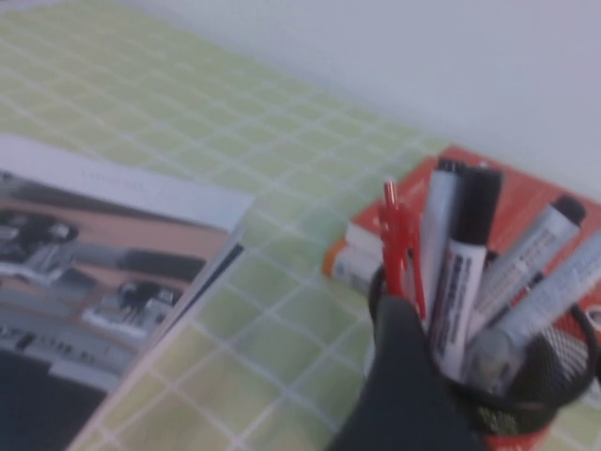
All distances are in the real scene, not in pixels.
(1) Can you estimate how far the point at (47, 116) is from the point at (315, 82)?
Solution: Somewhere around 0.317 meters.
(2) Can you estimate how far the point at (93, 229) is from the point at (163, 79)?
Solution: Somewhere around 0.340 meters.
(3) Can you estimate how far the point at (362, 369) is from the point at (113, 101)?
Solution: Somewhere around 0.412 meters.
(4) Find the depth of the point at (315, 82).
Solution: Looks like 0.711 meters.
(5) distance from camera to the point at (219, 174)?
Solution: I'd estimate 0.505 meters.
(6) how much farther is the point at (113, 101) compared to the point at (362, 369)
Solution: The point at (113, 101) is farther by 0.262 meters.
